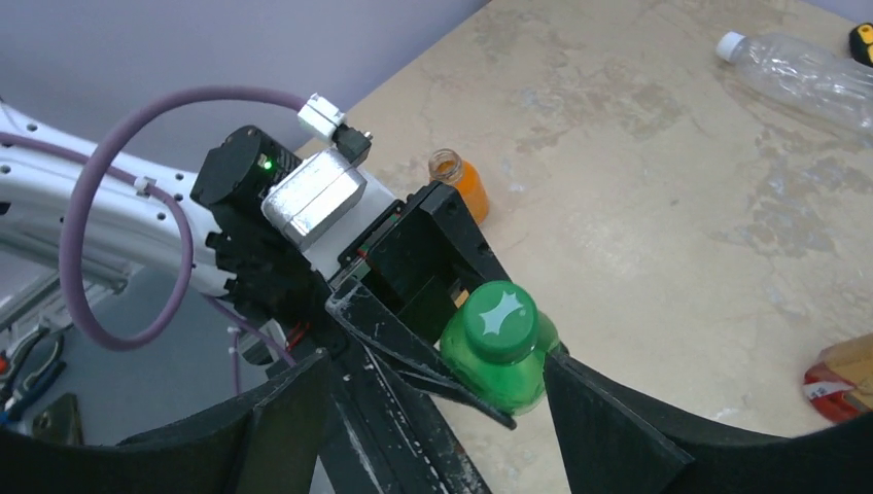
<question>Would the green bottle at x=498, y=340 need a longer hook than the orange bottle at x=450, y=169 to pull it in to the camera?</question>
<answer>No</answer>
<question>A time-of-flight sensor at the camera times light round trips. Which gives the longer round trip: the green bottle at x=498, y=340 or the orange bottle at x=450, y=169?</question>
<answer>The orange bottle</answer>
